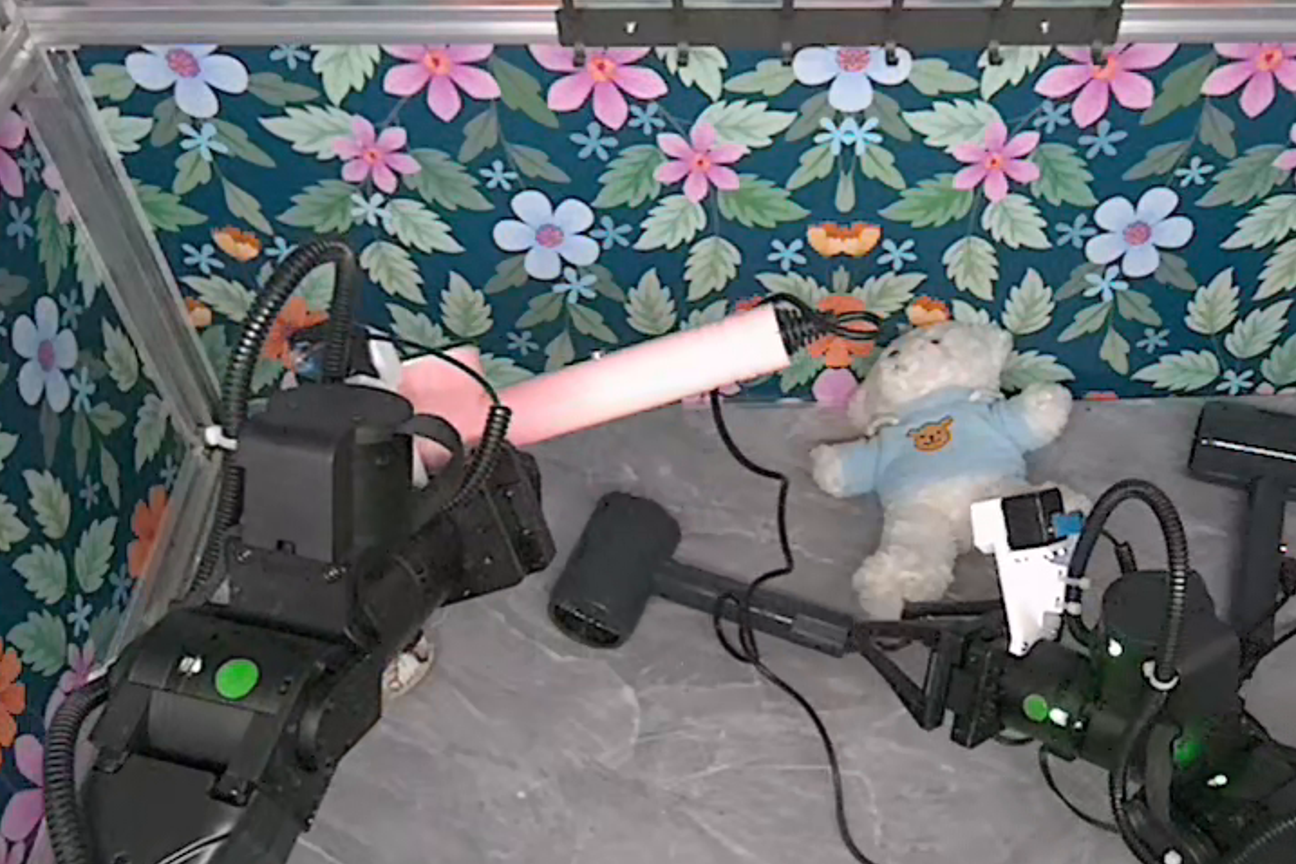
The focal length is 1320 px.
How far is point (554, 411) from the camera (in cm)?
69.0
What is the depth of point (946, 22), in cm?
94.0
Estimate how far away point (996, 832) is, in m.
0.965
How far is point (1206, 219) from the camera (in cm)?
111.4
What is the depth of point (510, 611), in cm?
108.4
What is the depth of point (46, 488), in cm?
103.6
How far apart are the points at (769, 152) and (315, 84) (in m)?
0.351
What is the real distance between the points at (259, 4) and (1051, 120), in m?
0.598
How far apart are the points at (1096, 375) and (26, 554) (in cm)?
91.5
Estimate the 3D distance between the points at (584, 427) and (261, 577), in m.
0.208
